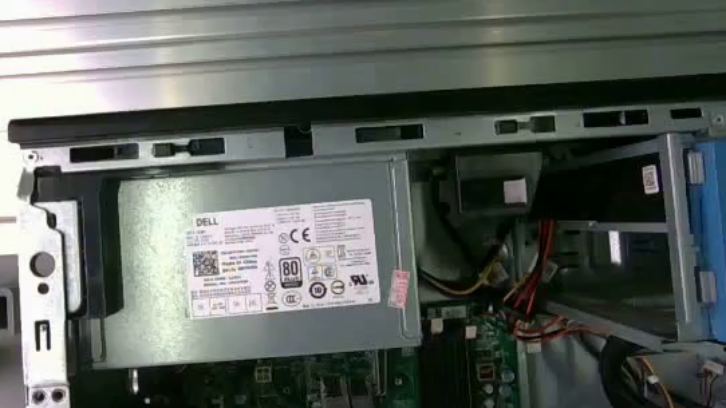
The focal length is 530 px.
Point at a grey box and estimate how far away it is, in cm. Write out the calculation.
Position in the image: (152, 332)
Endpoints: (122, 272), (413, 249)
Span in the image = √((413 − 122)² + (272 − 249)²) = 292 px
Actual span ≈ 11.8 cm
Depth = focal length × actual span ÷ span in the image = 530 × 11.8 ÷ 292 = 21.4 cm
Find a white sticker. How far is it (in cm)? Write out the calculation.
Position in the image: (294, 257)
Endpoints: (188, 267), (376, 250)
Span in the image = √((376 − 188)² + (267 − 250)²) = 189 px
Actual span ≈ 7.7 cm
Depth = focal length × actual span ÷ span in the image = 530 × 7.7 ÷ 189 = 21.6 cm
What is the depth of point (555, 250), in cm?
36.1
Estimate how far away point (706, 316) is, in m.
0.213
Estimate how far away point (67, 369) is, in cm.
19.8
